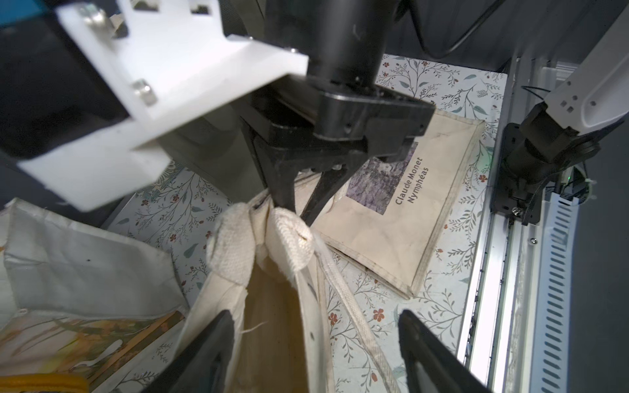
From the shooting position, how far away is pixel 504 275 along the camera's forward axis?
354 mm

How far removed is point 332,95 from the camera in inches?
2.69

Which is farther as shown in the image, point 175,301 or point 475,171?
point 475,171

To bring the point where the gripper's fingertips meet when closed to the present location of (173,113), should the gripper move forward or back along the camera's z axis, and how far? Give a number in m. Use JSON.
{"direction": "back", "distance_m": 0.027}

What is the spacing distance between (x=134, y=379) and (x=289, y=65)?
1.705 feet

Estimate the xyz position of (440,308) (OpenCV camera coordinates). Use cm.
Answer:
(19.8, 16.6, 34.8)

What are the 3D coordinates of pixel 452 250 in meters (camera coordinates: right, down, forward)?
(0.237, 0.088, 0.380)

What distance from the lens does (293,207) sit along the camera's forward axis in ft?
0.419

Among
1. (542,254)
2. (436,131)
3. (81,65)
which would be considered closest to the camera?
(81,65)

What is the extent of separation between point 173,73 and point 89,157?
3.3cm

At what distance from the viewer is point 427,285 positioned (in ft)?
1.193

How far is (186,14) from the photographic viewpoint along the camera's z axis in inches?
2.75

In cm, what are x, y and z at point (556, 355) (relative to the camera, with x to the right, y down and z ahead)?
(33.6, 20.8, 30.5)

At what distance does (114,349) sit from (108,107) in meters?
0.454

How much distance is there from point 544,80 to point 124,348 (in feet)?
3.175

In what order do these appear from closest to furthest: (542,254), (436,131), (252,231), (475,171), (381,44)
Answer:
(381,44) → (252,231) → (542,254) → (475,171) → (436,131)

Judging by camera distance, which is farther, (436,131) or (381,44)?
(436,131)

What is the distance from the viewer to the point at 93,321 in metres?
0.271

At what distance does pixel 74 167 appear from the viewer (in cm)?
6.2

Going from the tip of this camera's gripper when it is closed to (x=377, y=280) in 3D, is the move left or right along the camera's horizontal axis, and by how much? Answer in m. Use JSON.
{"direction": "right", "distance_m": 0.107}

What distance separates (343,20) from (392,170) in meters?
0.408

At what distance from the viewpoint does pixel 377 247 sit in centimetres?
39.8

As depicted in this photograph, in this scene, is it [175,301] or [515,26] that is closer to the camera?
[175,301]

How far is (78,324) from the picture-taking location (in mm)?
252

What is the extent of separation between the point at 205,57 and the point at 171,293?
43.6 cm

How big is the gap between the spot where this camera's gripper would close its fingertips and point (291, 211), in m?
0.056

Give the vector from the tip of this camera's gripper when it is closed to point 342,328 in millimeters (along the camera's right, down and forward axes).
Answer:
(44, 149, 259)
